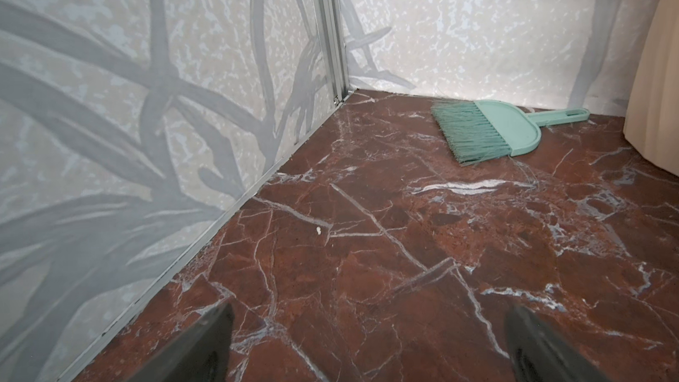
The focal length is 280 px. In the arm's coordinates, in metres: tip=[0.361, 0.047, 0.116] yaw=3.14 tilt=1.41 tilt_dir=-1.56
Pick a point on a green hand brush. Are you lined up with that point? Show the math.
Green hand brush: pixel (482, 131)
Spot straight below the gripper: below the image
Gap right in the image ≈ 0.140 m
Gap up in the image ≈ 0.260 m
Image right, in the arm's axes = (cos(yaw), sin(yaw)) = (cos(3.14), sin(3.14)) = (-1.000, 0.002)
Image up, in the arm's axes = (-sin(yaw), cos(yaw)) = (-0.002, -1.000)
Move = gap right × image right + gap up × image up = 0.140 × (-1.000, 0.002) + 0.260 × (-0.002, -1.000) = (-0.141, -0.260) m
New position = tip + move = (0.361, 0.047) + (-0.141, -0.260) = (0.220, -0.213) m
Distance to move = √((-0.141)² + (-0.260)²) = 0.296 m
Lined up (within 0.02 m)? 0.296 ≥ 0.02, so no
